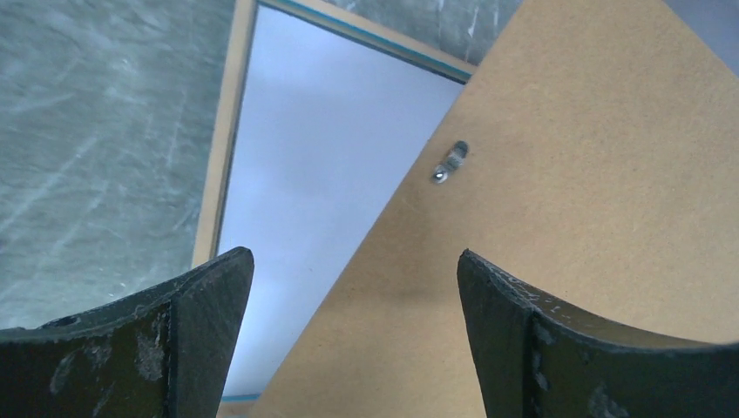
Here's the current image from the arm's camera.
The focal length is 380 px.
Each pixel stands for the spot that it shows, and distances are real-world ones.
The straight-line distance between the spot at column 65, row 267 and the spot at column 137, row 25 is 22.6 centimetres.
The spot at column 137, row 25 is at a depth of 34.3 centimetres.
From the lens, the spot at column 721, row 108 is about 18.7 centimetres away.
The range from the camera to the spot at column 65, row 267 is 31.6 centimetres.
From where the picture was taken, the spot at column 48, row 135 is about 31.3 centimetres away.
